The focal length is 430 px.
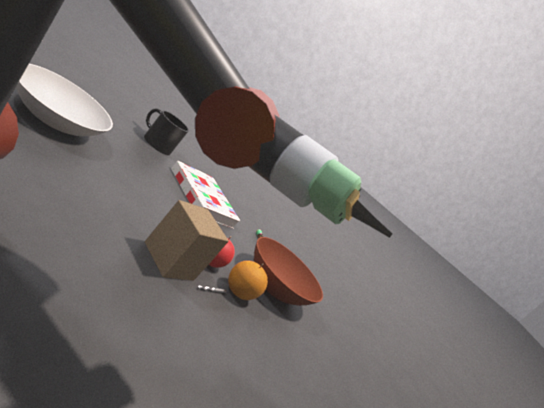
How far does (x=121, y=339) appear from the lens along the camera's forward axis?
0.523 meters

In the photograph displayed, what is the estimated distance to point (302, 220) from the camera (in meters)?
1.586

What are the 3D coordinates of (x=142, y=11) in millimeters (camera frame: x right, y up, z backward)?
(-121, 180, -408)

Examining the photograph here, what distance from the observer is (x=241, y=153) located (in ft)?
1.517

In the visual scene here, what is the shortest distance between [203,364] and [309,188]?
31.9 cm

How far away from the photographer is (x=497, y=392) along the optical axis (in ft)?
5.347

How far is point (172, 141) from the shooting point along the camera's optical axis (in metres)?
1.105

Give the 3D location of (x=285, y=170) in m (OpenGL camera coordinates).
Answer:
(0.014, 0.035, -0.450)

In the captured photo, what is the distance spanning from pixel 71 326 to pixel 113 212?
279mm

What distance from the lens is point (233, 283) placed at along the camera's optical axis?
0.779 metres

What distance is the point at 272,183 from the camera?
47.1 centimetres

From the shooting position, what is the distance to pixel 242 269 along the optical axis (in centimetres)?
78.0

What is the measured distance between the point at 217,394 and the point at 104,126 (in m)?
0.592

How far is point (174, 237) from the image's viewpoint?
0.690 meters

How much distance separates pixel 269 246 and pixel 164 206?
0.261 m

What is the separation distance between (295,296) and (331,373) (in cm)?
16.2

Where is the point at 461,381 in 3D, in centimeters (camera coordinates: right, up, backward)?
(62.6, -58.7, -140.7)

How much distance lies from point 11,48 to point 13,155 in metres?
0.306
